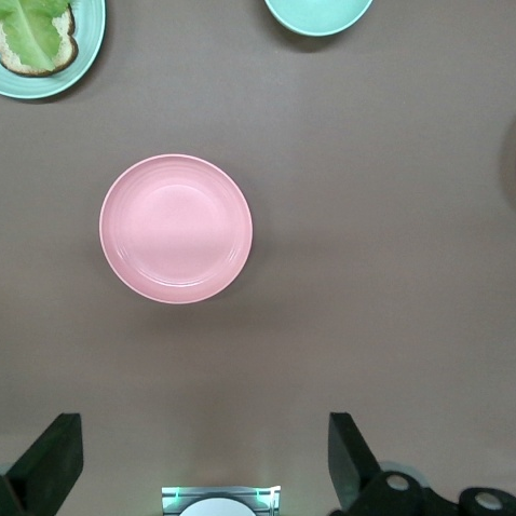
Q: From this vantage point, how far off is the pink plate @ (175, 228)? (in inches)
A: 22.3 inches.
Q: In the wrist cam view, is the pink plate up or down from where the gripper points, and by how much? (in inches)
A: 2.9 inches up.
Q: L/R offset to the pink plate from the tips? (in inches)
A: 2.7 inches to the left.
